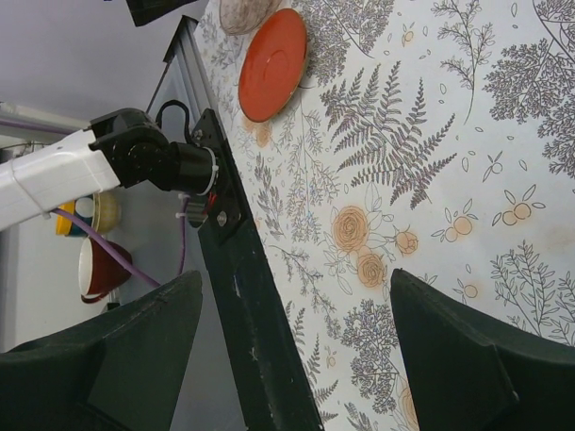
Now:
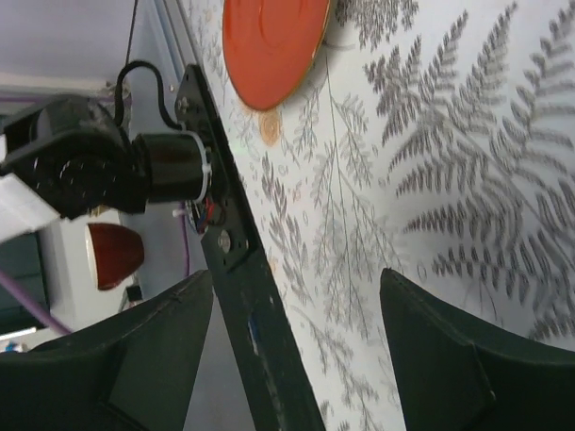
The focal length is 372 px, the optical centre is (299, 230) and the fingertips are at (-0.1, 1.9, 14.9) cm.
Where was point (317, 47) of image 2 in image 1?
[296, 84]
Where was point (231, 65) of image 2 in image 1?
[242, 100]
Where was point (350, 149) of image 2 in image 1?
[311, 137]
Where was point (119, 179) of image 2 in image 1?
[162, 162]
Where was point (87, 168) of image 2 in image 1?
[146, 149]
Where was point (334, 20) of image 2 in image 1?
[305, 74]
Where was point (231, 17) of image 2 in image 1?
[245, 75]
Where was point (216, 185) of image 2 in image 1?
[219, 183]
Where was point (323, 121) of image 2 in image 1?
[297, 125]
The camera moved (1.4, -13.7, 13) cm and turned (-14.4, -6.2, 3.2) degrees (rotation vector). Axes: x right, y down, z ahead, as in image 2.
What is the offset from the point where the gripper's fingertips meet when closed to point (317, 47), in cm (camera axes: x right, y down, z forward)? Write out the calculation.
In image 1: (296, 84)
Lens distortion: small
Corrected for the turn = (296, 84) rotated by (14.4, 6.2, -3.2) degrees = (327, -40)
Shift in y = -40 - 47 = -87 px
Pixels from centre = -40 - 230 = -270 px
Depth = (focal length · move down - pixels from centre · move ahead) / shift = (372 · (-13.7) - (-270) · 13) / (-87) = (-5096.4 - (-3510)) / (-87) = -1586.4 / (-87) = 18.2 cm
Right of the camera = (x - centre x) · depth / focal length = (317 - 299) · 18.2 / 372 = 0.9 cm
Down from the camera = (y - centre y) · depth / focal length = (47 - 230) · 18.2 / 372 = -9.0 cm
Offset = (right, down, depth) - fingertips = (0.9, -9.0, 18.2) - (-0.1, 1.9, 14.9) = (1.0, -10.9, 3.3) cm
Between the fingers? no
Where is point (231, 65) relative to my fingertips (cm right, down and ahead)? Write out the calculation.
In image 1: (242, 100)
Lens distortion: small
Corrected for the turn = (242, 100) rotated by (14.4, 6.2, -3.2) degrees = (267, -12)
Shift in y = -12 - 65 = -77 px
Pixels from centre = -12 - 230 = -242 px
Depth = (focal length · move down - pixels from centre · move ahead) / shift = (372 · (-13.7) - (-242) · 13) / (-77) = (-5096.4 - (-3146)) / (-77) = -1950.4 / (-77) = 25.3 cm
Right of the camera = (x - centre x) · depth / focal length = (231 - 299) · 25.3 / 372 = -4.6 cm
Down from the camera = (y - centre y) · depth / focal length = (65 - 230) · 25.3 / 372 = -11.2 cm
Offset = (right, down, depth) - fingertips = (-4.6, -11.2, 25.3) - (-0.1, 1.9, 14.9) = (-4.5, -13.1, 10.4) cm
Between the fingers? no
